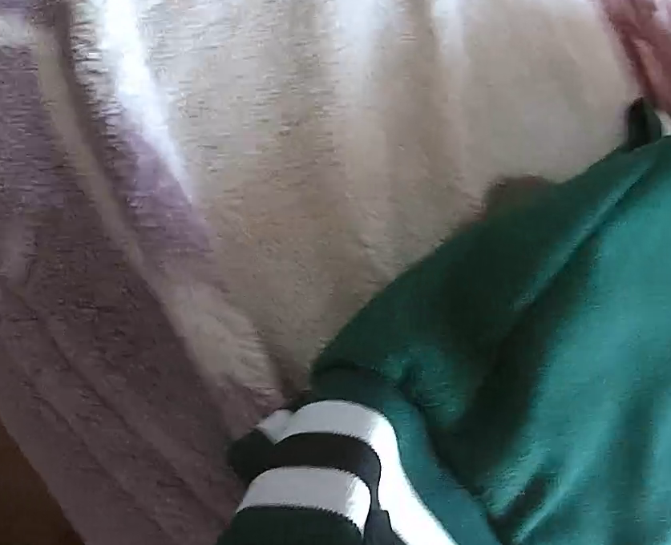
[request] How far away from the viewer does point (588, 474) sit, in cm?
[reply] 14.1 centimeters.
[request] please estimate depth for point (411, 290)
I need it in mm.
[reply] 146 millimeters.
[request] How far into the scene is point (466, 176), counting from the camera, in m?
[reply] 0.188 meters.
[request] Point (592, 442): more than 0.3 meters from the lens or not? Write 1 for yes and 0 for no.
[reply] 0
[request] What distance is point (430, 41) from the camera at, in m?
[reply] 0.192 meters.
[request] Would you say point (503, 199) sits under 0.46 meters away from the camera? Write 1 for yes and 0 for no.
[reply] 1
